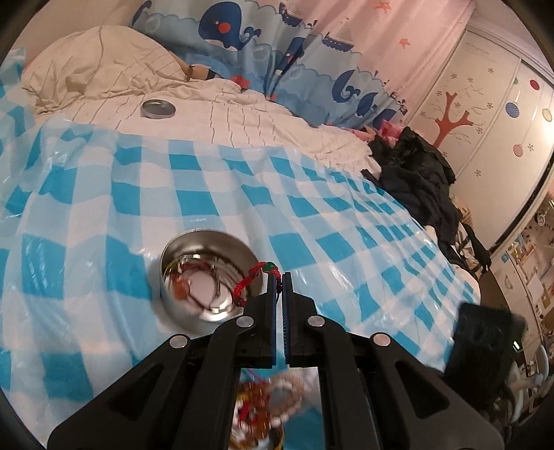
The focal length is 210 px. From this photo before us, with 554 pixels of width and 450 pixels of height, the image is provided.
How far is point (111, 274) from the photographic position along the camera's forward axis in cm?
13.3

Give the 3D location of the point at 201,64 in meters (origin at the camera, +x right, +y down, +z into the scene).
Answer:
(-0.304, -0.665, 0.656)

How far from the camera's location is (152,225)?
21.4 centimetres

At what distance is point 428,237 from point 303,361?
0.764m

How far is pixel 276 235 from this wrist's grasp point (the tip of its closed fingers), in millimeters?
149

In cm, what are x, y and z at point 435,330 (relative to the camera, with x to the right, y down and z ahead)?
(29.7, 19.4, 27.7)

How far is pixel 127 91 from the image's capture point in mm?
411

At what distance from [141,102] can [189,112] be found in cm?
14.3

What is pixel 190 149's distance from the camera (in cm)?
36.3

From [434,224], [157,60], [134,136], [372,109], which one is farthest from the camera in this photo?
[372,109]

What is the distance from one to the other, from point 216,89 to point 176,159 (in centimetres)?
50.9

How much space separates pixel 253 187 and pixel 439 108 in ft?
5.683

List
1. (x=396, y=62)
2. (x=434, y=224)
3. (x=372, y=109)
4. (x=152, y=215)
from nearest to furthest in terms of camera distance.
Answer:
(x=152, y=215) < (x=434, y=224) < (x=396, y=62) < (x=372, y=109)

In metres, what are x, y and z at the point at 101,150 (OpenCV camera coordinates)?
(-0.232, -0.101, 0.202)

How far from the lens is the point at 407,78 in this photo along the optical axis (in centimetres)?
92.8

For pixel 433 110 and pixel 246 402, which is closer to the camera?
pixel 246 402

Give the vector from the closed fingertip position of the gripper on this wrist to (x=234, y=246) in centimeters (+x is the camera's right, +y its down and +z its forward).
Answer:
(-4.1, -1.4, 8.0)

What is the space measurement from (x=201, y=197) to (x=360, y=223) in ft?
1.079

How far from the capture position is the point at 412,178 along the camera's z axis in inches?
28.25

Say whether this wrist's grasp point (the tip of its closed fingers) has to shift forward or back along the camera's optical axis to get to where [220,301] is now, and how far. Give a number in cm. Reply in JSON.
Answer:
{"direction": "forward", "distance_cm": 6.4}

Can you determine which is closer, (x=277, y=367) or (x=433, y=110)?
(x=277, y=367)

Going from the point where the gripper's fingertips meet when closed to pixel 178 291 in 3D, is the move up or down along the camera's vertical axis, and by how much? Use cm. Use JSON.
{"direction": "down", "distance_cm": 2.6}

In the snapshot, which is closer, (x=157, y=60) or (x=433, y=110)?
(x=157, y=60)

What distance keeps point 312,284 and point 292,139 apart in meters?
0.539

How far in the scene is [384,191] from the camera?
2.434 ft

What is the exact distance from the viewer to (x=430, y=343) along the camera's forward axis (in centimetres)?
25.5

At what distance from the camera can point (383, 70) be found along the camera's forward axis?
2.709 ft
